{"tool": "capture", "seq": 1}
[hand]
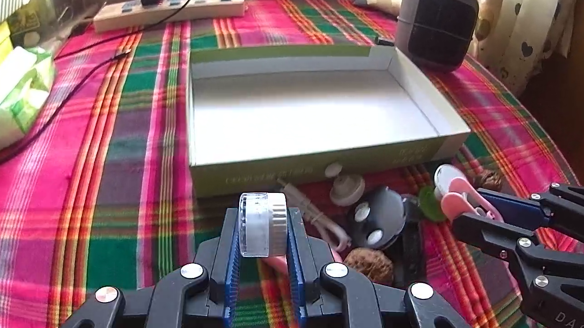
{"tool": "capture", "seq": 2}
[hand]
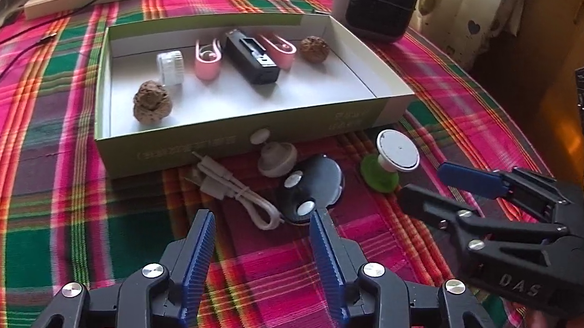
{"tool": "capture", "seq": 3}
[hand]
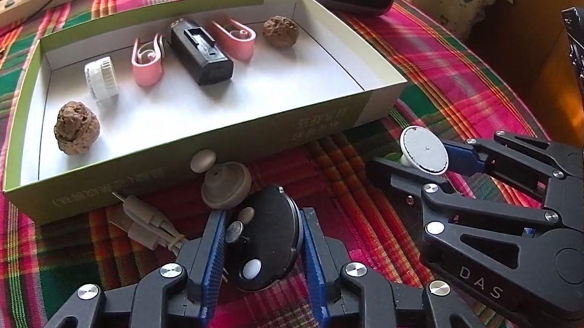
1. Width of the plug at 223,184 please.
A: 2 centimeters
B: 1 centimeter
A
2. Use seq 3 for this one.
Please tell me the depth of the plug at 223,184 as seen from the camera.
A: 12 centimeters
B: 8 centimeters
A
